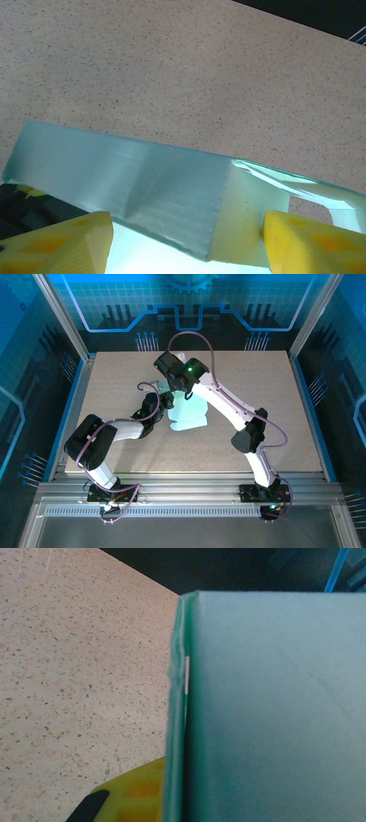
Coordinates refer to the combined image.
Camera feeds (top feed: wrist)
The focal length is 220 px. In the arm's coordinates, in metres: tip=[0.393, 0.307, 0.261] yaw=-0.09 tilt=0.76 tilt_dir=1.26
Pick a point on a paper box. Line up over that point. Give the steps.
Paper box: pixel (142, 183)
Where the gripper would land: (187, 222)
Offset right in the picture ≈ -0.019 m
Offset up in the picture ≈ 0.016 m
Picture right, in the arm's axes = (cos(yaw), sin(yaw)) = (cos(-0.09), sin(-0.09)) = (0.996, -0.090)
Picture up, in the arm's axes = (-sin(yaw), cos(yaw)) = (0.090, 0.996)
Move = offset right × picture right + offset up × picture up = -0.019 × (0.996, -0.090) + 0.016 × (0.090, 0.996) = (-0.017, 0.018) m
New position = tip + move = (0.393, 0.307) + (-0.017, 0.018) = (0.376, 0.325) m
Length of the move = √((-0.017)² + 0.018²) = 0.025 m
Lined up before the move (within 0.02 m)? 0.025 ≥ 0.02, so no
